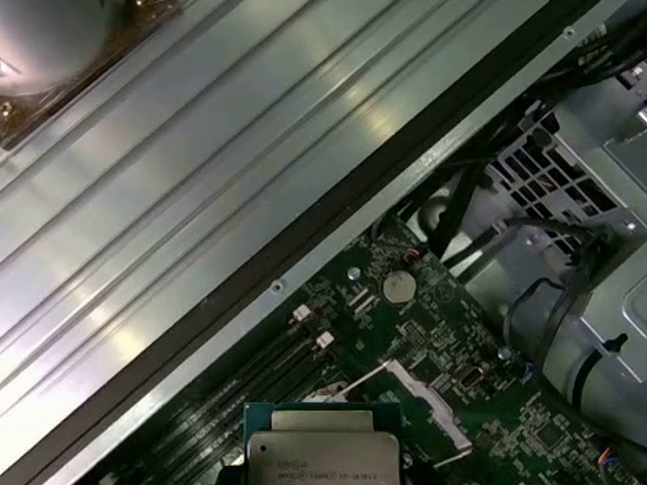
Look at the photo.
Query: Estimate depth: pixel column 127, row 385. Answer in millimeters. Just the number.
Result: 179
Query: Say the depth of pixel column 217, row 163. Answer in millimeters. Just the number.
Result: 368
Query: Find the distance between pixel column 633, row 291 and the camera. Answer in millimeters. Just the number.
Result: 258
Query: From where this photo was taken, how far away is pixel column 599, row 48 (millimeters)? Just the number.
Result: 254
Query: Quick one: pixel column 560, row 190 or pixel column 218, row 247, which is farther out from the camera?
Result: pixel column 218, row 247
Query: What's the distance from my viewpoint to pixel column 595, row 19 (millimeters)? Just the number.
Result: 204
